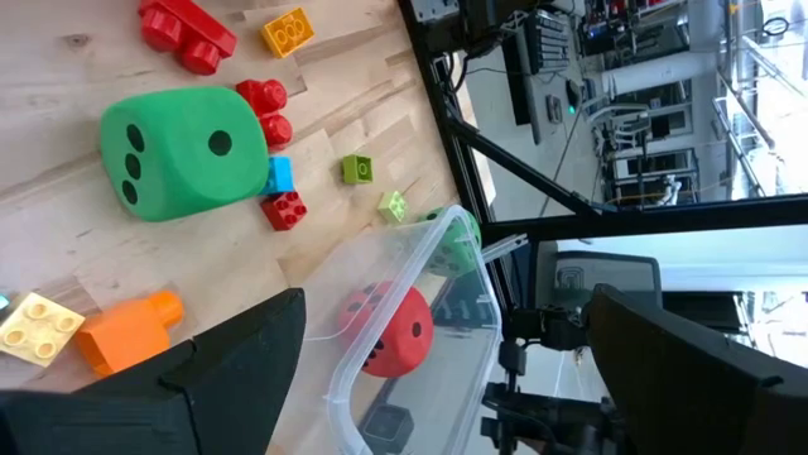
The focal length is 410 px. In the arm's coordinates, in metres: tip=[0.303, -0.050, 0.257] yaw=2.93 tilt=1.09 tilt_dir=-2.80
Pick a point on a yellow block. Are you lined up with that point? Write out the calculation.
Yellow block: pixel (41, 326)
Where the gripper would land if lowered straight down: (55, 295)
Error right in the image ≈ -0.012 m
Error up in the image ≈ -0.017 m
Image right, in the arm's axes = (cos(yaw), sin(yaw)) = (cos(2.93), sin(2.93)) = (-0.978, 0.210)
Image up, in the arm's axes = (-sin(yaw), cos(yaw)) = (-0.210, -0.978)
Move = error right × image right + error up × image up = -0.012 × (-0.978, 0.210) + (-0.017) × (-0.210, -0.978) = (0.015, 0.014) m
Goal = tip + move = (0.303, -0.050) + (0.015, 0.014) = (0.318, -0.036) m
Length of the move = √(0.015² + 0.014²) = 0.021 m
Lined up (within 0.02 m)? 0.021 ≥ 0.02, so no
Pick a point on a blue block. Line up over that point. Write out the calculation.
Blue block: pixel (279, 178)
Where the gripper would land if lowered straight down: (55, 295)
Error right in the image ≈ 0.144 m
Error up in the image ≈ 0.102 m
Image right, in the arm's axes = (cos(yaw), sin(yaw)) = (cos(2.93), sin(2.93)) = (-0.978, 0.210)
Image up, in the arm's axes = (-sin(yaw), cos(yaw)) = (-0.210, -0.978)
Move = error right × image right + error up × image up = 0.144 × (-0.978, 0.210) + 0.102 × (-0.210, -0.978) = (-0.162, -0.070) m
Goal = tip + move = (0.303, -0.050) + (-0.162, -0.070) = (0.141, -0.120) m
Length of the move = √((-0.162)² + (-0.070)²) = 0.176 m
Lined up before the move (within 0.02 m)? 0.176 ≥ 0.02, so no
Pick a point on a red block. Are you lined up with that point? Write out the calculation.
Red block: pixel (284, 210)
Where the gripper would land if lowered straight down: (55, 295)
Error right in the image ≈ 0.160 m
Error up in the image ≈ 0.077 m
Image right, in the arm's axes = (cos(yaw), sin(yaw)) = (cos(2.93), sin(2.93)) = (-0.978, 0.210)
Image up, in the arm's axes = (-sin(yaw), cos(yaw)) = (-0.210, -0.978)
Move = error right × image right + error up × image up = 0.160 × (-0.978, 0.210) + 0.077 × (-0.210, -0.978) = (-0.173, -0.042) m
Goal = tip + move = (0.303, -0.050) + (-0.173, -0.042) = (0.130, -0.092) m
Length of the move = √((-0.173)² + (-0.042)²) = 0.178 m
Lined up (within 0.02 m)? 0.178 ≥ 0.02, so no
